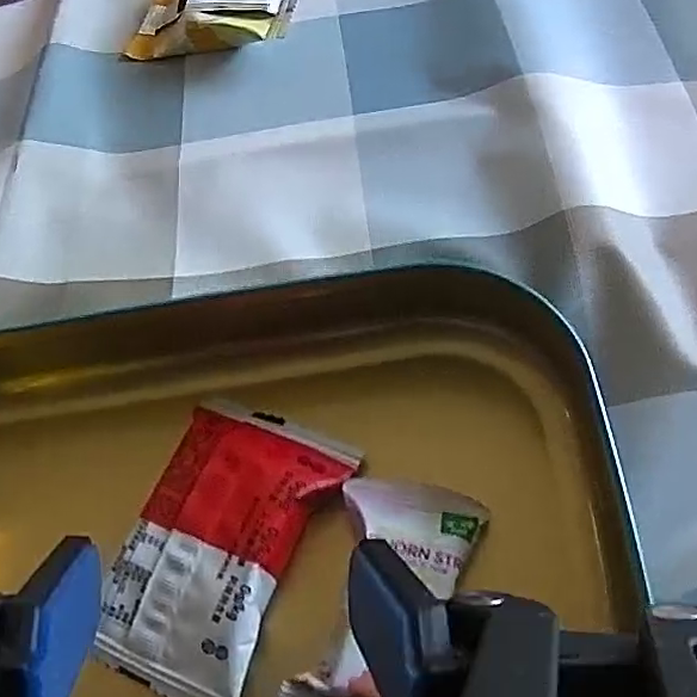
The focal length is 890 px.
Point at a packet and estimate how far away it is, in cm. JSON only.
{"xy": [193, 577], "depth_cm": 20.9}
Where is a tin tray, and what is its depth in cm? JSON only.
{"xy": [452, 377], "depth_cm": 22.8}
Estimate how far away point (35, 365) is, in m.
0.246
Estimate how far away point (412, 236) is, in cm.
27.6
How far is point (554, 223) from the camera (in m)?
0.262
